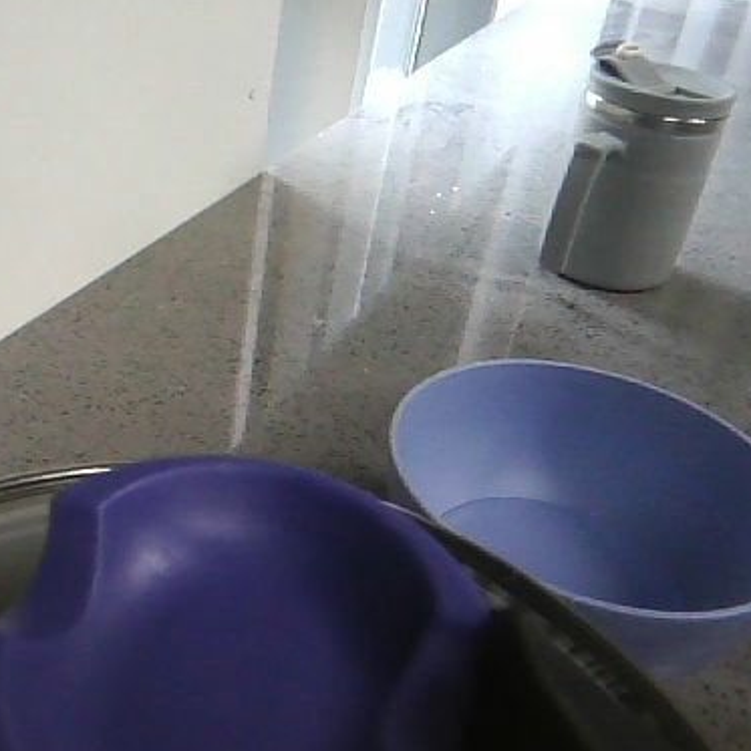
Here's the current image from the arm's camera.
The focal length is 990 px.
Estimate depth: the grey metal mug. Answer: 59 cm
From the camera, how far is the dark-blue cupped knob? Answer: 12 cm
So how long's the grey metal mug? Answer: 14 cm
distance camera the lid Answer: 59 cm
